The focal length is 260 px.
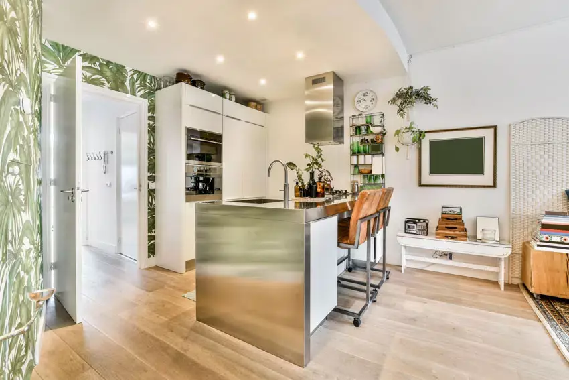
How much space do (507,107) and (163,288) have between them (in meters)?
4.28

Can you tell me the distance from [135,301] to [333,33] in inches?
122

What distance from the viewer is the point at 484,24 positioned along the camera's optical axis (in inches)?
110

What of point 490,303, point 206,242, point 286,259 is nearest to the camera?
point 286,259

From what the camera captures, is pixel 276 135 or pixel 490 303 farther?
pixel 276 135

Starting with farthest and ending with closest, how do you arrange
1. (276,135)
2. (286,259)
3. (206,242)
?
(276,135) → (206,242) → (286,259)

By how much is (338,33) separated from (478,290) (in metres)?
2.95

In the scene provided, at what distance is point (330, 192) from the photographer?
10.9ft

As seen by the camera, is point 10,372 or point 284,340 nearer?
point 10,372

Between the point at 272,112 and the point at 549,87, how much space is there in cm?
360

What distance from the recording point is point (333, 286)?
6.34ft

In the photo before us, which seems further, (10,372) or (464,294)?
(464,294)

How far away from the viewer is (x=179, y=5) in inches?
83.8

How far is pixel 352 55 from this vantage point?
2.93 m

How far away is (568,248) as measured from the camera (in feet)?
7.93

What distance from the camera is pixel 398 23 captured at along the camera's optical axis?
9.25ft

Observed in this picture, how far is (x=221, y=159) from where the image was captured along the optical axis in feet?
12.5

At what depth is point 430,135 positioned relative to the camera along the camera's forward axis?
338 cm

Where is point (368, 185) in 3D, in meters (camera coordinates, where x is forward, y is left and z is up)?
(3.75, -1.20, 0.06)

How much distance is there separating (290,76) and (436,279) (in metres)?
3.10

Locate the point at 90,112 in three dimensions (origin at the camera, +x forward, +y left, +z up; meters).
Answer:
(4.36, 3.22, 1.27)

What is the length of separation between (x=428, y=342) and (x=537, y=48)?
3260mm

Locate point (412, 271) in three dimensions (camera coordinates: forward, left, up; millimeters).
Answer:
(3348, -1628, -1037)
